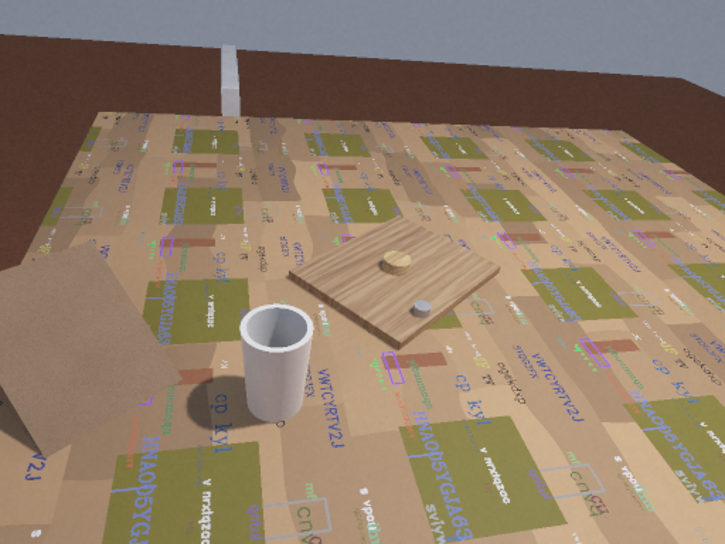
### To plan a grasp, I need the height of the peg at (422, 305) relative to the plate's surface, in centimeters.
1.1

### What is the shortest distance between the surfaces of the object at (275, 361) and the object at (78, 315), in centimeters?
6.4

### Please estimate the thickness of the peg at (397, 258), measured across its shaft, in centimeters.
3.4

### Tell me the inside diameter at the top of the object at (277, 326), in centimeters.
5.0

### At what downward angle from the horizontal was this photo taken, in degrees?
35

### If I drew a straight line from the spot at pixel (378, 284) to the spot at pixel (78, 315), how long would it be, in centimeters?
31.7

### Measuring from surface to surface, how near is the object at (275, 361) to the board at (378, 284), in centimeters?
11.3

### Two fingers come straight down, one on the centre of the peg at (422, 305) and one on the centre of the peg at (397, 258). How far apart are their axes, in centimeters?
8.8

